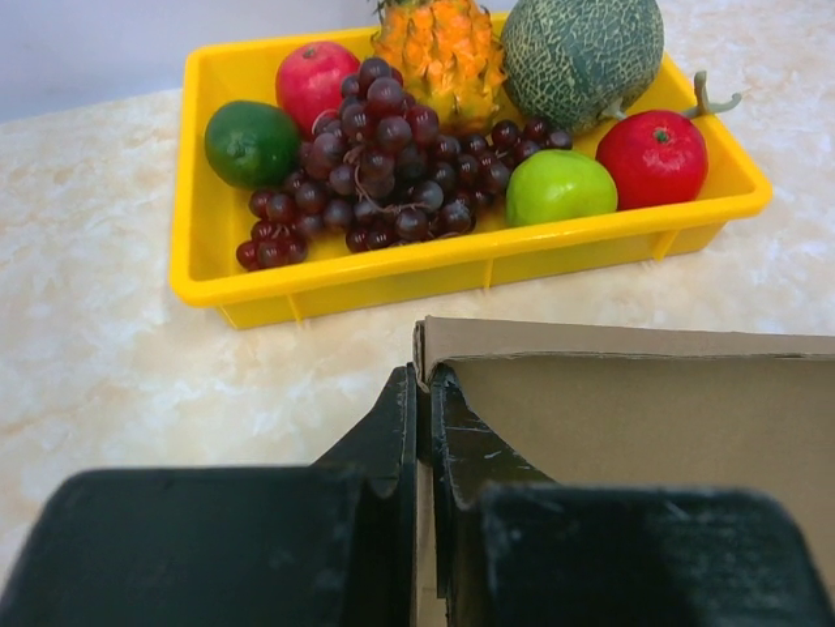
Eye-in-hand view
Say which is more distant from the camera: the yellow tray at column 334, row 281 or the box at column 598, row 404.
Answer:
It's the yellow tray.
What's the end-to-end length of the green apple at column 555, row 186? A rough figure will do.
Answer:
I'd guess 7 cm.
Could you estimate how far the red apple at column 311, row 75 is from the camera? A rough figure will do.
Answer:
Looks like 37 cm.
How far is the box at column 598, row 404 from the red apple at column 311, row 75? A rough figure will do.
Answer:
Close to 32 cm.
